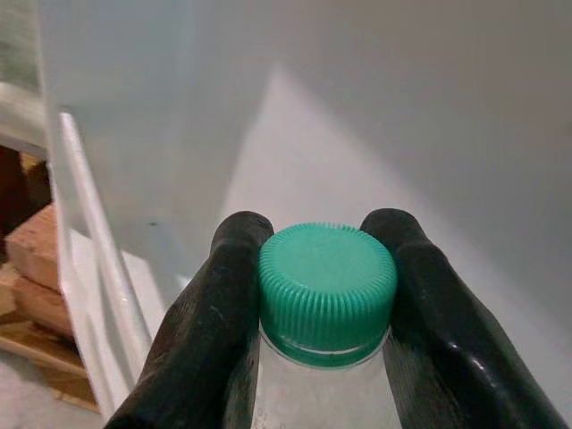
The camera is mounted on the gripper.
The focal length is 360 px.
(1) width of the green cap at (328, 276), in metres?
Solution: 0.026 metres
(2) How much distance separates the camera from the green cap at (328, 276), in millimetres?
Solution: 70 millimetres
